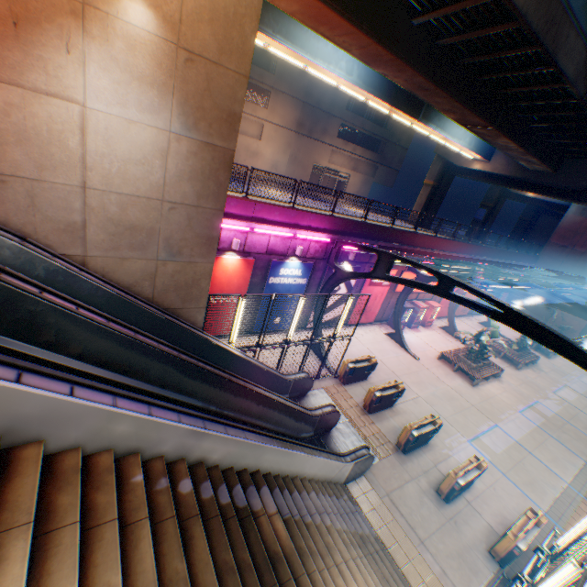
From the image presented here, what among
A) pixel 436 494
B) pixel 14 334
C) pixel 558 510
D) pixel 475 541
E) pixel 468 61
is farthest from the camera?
pixel 468 61

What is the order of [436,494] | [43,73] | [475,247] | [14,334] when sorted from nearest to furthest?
[14,334] → [43,73] → [436,494] → [475,247]

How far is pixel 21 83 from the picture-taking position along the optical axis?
4949 millimetres

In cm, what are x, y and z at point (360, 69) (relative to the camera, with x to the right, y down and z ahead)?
(387, -1288, 1686)

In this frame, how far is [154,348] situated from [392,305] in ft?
63.1

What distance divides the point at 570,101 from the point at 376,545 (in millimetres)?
20596

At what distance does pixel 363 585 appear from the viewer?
245 inches

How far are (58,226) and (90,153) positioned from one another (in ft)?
5.47

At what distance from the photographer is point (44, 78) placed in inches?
199

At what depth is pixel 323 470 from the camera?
332 inches

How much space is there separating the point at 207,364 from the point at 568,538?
30.7 ft

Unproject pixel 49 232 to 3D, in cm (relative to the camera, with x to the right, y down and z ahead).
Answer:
(-511, -128, 614)

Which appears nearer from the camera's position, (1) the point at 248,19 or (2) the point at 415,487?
(1) the point at 248,19

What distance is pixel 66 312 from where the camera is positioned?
15.7ft

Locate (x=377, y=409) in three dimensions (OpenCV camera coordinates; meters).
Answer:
(3.89, 5.38, 13.61)

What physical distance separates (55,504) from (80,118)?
20.4ft

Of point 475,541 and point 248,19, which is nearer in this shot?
point 248,19

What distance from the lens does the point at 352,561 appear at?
6543 mm

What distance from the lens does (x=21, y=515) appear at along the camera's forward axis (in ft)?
9.43

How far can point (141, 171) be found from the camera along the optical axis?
6426mm

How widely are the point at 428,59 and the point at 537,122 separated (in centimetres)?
1064

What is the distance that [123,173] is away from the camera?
247 inches
